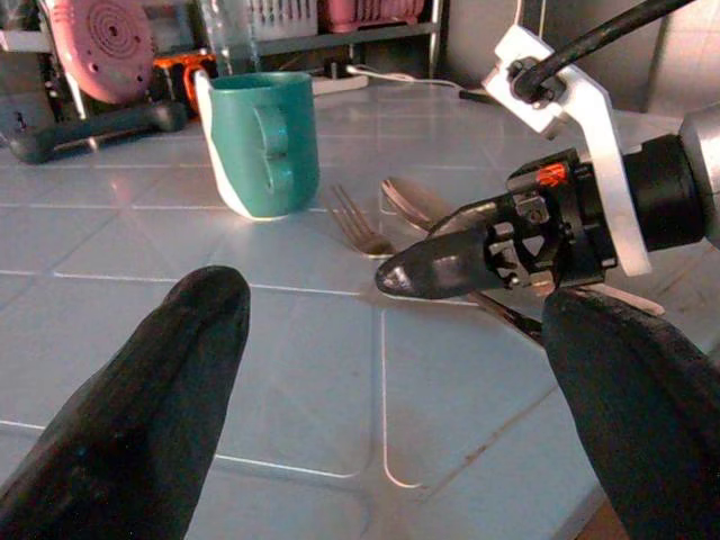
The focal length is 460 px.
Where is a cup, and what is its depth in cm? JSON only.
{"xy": [259, 115], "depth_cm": 27.8}
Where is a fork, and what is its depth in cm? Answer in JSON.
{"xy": [366, 241], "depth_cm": 29.6}
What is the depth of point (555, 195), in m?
0.19
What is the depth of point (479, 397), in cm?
18.1
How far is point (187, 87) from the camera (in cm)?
61.4
